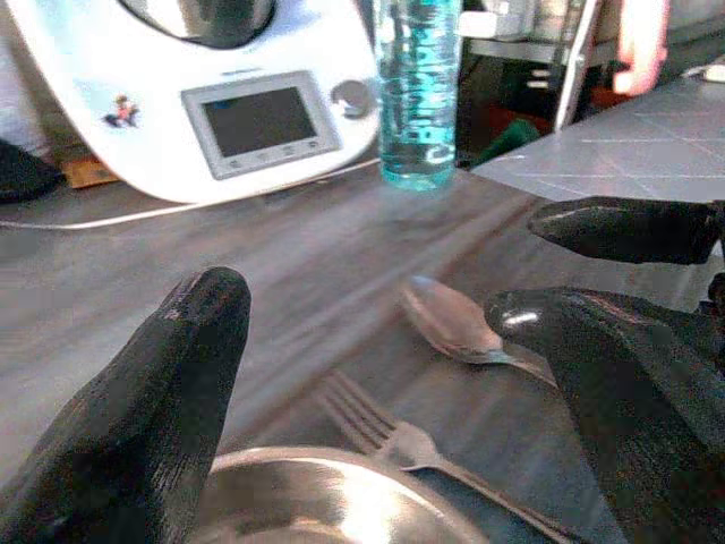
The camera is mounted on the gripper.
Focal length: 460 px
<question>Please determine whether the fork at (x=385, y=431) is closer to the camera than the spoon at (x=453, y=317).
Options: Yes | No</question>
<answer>Yes</answer>
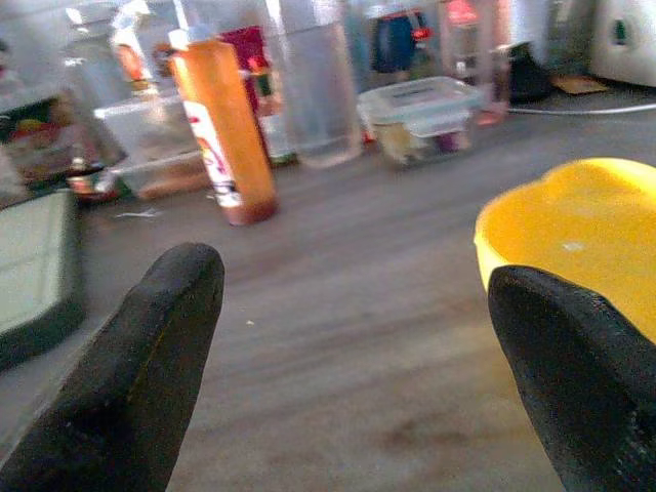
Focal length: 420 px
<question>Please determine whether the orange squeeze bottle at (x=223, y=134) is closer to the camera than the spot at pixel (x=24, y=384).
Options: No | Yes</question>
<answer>No</answer>
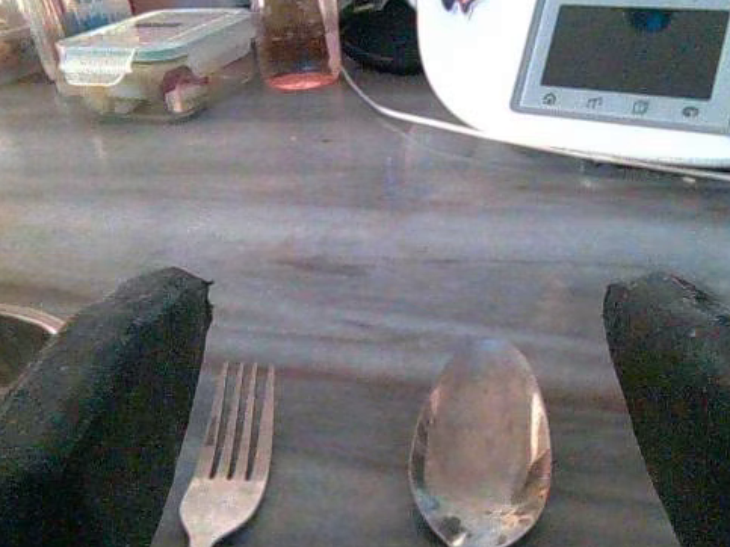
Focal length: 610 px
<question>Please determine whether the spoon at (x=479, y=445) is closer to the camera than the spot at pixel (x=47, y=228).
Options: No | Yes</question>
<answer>Yes</answer>
